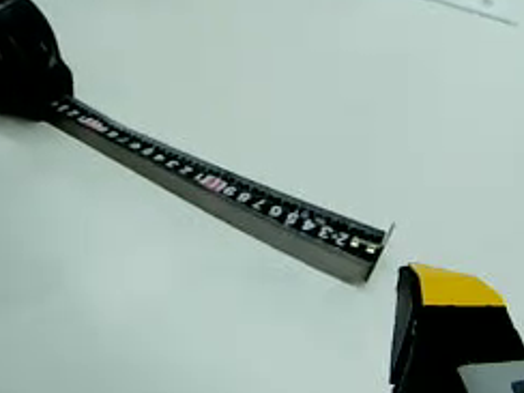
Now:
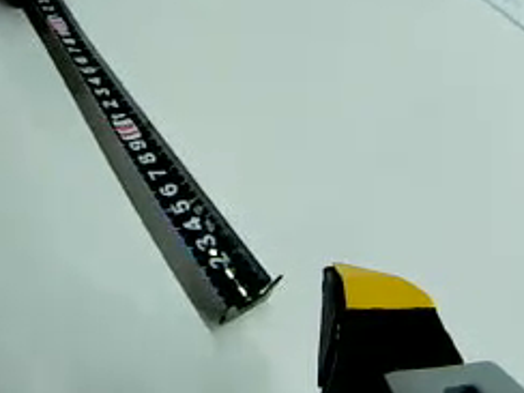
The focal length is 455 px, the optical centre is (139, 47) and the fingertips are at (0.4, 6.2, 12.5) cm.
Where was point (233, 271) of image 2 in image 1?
[355, 240]
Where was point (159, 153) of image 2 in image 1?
[250, 189]
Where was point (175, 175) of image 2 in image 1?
[272, 199]
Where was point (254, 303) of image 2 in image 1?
[379, 255]
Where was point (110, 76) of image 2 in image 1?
[168, 149]
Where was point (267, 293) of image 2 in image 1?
[385, 243]
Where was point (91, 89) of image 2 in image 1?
[161, 165]
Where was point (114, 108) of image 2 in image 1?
[191, 172]
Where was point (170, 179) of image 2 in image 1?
[271, 203]
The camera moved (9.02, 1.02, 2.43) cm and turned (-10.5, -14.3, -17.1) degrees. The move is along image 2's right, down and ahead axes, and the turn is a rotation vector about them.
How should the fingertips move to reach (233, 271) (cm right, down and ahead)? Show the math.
Match in image 1: (355, 240)
Lens distortion: too large to triangulate
Estimated depth ≈ 15.8 cm
Right of the camera ≈ 3.6 cm
Down from the camera ≈ 8.6 cm
From the fingertips = (right, down, depth) - fingertips = (3.6, 8.6, 15.8) - (0.4, 6.2, 12.5) = (3.2, 2.4, 3.3) cm
Would the fingertips close on that exact spot? no
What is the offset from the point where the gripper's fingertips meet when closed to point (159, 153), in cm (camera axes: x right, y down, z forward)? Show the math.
Match in image 1: (250, 189)
Lens distortion: small
Without the rotation = (250, 189) rotated by (10.5, 14.3, 17.1) degrees = (333, 154)
Parallax in x = 333 - 159 = 174 px
Pixels from centre = 333 - 139 = 194 px
Depth = (focal length · move right - pixels from centre · move ahead) / parallax = (455 · 9.02 - 194 · 2.43) / 174 = (4104.1 - 471.42) / 174 = 3632.68 / 174 = 20.9 cm
Right of the camera ≈ 1.0 cm
Down from the camera ≈ 5.0 cm
From the fingertips = (right, down, depth) - fingertips = (1.0, 5.0, 20.9) - (0.4, 6.2, 12.5) = (0.6, -1.2, 8.4) cm
Would the fingertips close on that exact spot? no
